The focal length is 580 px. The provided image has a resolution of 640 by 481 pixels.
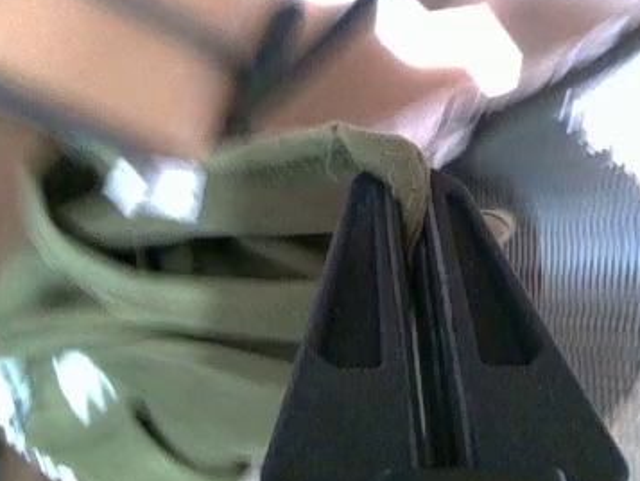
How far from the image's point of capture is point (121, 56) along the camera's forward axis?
1.954 ft

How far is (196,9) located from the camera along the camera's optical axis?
62.1 cm

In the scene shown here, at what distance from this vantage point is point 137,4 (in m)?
0.599

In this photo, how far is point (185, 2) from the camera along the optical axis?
24.26 inches

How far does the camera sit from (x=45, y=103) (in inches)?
22.63

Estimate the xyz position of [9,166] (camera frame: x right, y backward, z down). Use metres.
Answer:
(-0.294, -0.568, -0.071)

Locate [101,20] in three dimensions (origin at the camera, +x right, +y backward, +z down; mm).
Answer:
(-219, -588, -221)

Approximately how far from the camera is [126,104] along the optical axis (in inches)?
23.63

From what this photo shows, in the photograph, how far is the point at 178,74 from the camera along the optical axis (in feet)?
2.022

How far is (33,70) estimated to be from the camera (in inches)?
22.46

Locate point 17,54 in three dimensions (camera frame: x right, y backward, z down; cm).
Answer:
(-28.9, -56.5, -17.8)

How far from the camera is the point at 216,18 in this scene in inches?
24.69
